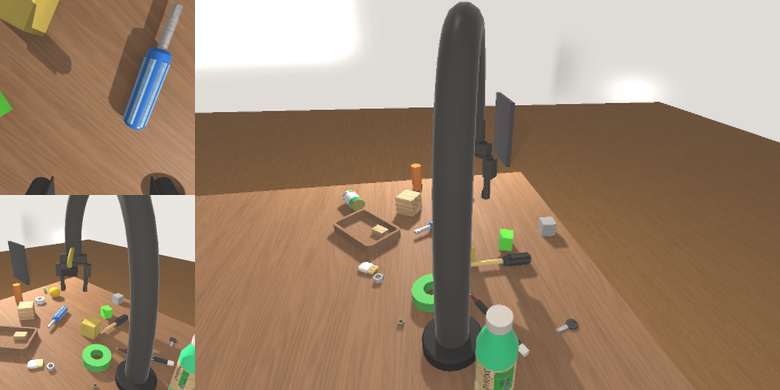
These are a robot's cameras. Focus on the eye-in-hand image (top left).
Prompt: Compare the surface at x=30, y=148 with the screwdriver seen at x=151, y=76: which one is closer to the camera? Tell me briefly.
Response: Looks like the screwdriver seen at x=151, y=76.

Prompt: Compare the surface at x=143, y=107 with the surface at x=64, y=180: which one is closer to the camera? Tell me briefly.
Response: Looks like the surface at x=143, y=107.

Prompt: Let me know the depth of the surface at x=160, y=33. Round it. Tell me briefly.
Response: It's 16 centimetres away.

Prompt: I'd like to know the distance between the surface at x=85, y=70 and the screwdriver seen at x=151, y=76. Round it. Tell me briefly.
Response: Around 6 centimetres.

Prompt: the camera and the surface at x=2, y=92 less than 10 centimetres apart?
Response: no

Prompt: How far is the surface at x=85, y=70 from me, looking through this camera? Round it. Tell me briefly.
Response: Roughly 17 centimetres from the viewpoint.

